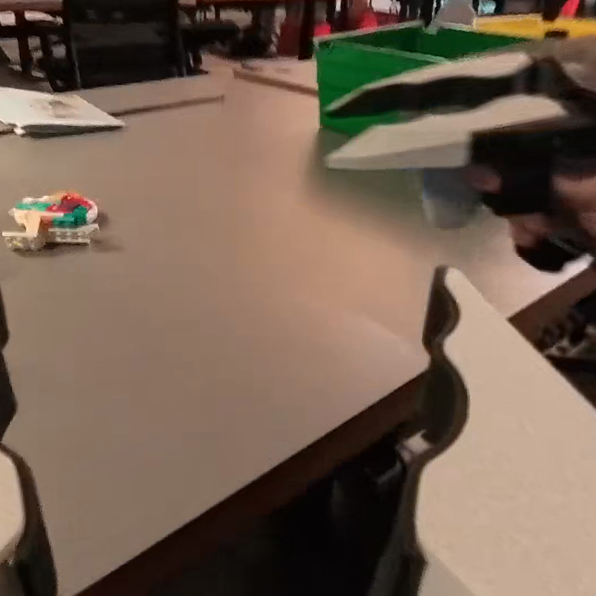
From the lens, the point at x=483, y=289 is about 0.43 meters away.
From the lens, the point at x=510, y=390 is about 0.10 meters away.
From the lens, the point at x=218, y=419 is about 0.29 meters away.
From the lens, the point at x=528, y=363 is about 0.10 meters away.
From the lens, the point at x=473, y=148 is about 0.29 meters away.
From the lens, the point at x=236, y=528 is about 0.26 meters away.
